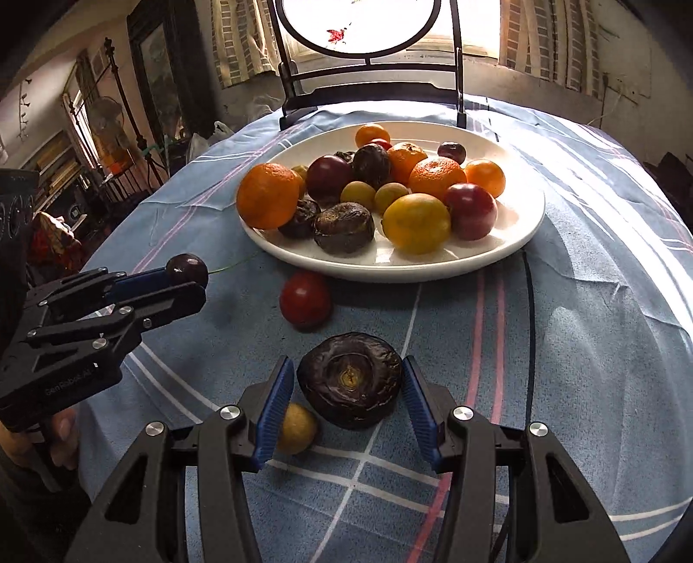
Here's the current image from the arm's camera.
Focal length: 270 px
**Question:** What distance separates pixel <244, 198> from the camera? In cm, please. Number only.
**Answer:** 15.2

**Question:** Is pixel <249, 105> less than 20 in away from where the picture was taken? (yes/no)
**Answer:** no

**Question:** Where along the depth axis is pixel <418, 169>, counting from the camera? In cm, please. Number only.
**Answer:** 18.3

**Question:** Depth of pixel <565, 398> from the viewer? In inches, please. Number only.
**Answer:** 3.7

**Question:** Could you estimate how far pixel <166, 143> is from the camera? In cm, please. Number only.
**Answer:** 124.0

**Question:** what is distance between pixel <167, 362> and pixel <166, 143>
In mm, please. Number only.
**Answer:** 1859

